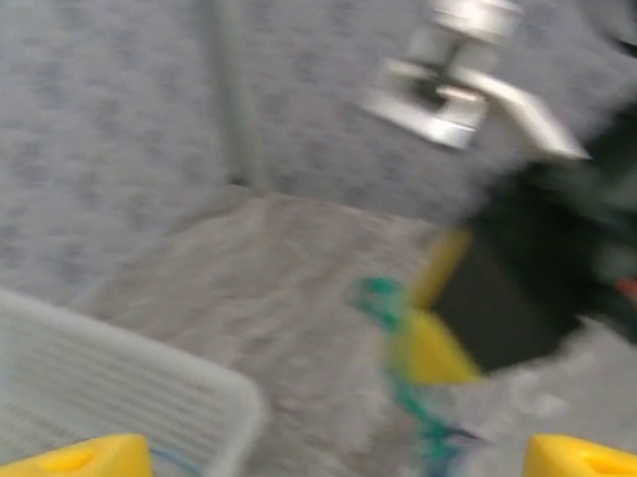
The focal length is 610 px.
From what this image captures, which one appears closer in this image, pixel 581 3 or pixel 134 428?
pixel 134 428

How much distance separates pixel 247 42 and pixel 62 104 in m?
0.274

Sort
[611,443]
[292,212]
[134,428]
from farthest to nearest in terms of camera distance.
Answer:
[292,212] > [134,428] > [611,443]

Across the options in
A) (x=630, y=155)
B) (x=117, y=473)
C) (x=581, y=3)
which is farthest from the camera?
(x=581, y=3)

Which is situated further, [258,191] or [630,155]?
[258,191]

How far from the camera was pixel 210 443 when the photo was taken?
464 mm

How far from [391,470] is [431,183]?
0.427m

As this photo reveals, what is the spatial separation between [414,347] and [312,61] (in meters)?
0.624

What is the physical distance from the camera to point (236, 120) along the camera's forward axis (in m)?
0.890

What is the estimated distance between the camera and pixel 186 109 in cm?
82.9

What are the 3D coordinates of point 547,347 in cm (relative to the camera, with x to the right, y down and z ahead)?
(8.3, 4.0, 21.9)

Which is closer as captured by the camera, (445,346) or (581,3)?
(445,346)

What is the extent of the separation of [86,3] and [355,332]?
45.5 cm

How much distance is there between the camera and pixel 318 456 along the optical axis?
0.496 m

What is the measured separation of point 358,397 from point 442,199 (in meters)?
0.356

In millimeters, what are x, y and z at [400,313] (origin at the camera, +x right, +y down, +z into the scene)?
(32, 29, 238)

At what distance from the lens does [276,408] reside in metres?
0.543

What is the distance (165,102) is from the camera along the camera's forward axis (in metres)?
0.790

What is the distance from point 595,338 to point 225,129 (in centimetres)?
57.7

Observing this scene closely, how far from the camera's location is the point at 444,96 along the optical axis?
22.1 centimetres

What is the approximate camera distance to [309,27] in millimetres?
768

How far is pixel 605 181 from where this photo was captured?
21.4cm

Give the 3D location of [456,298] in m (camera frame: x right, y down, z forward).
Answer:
(0.050, 0.022, 0.222)
